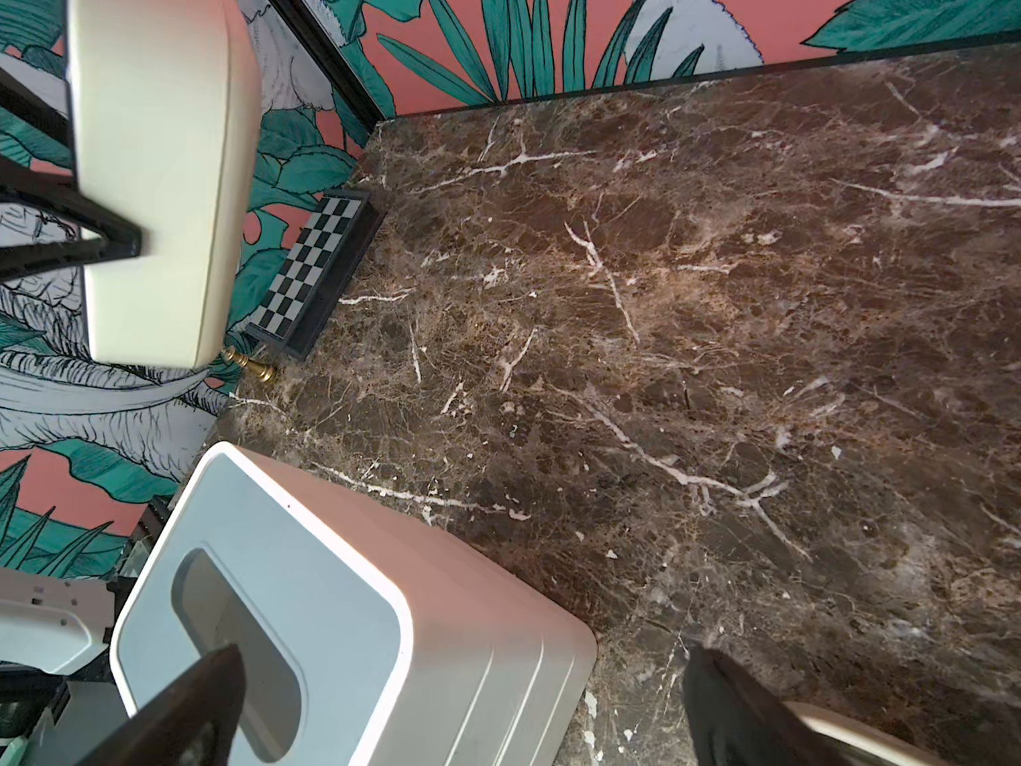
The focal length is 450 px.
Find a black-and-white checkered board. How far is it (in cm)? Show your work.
Position in the image: (292, 286)
Edges: (266, 330), (345, 198)
Size in pixels = √((345 − 266)² + (330 − 198)²) = 154 px
Actual size ≈ 22.3 cm
Depth = focal length × actual size / size in pixels = 450 × 22.3 / 154 = 65.2 cm
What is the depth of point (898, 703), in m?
0.251
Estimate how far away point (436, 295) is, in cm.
55.9
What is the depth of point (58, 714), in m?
0.666
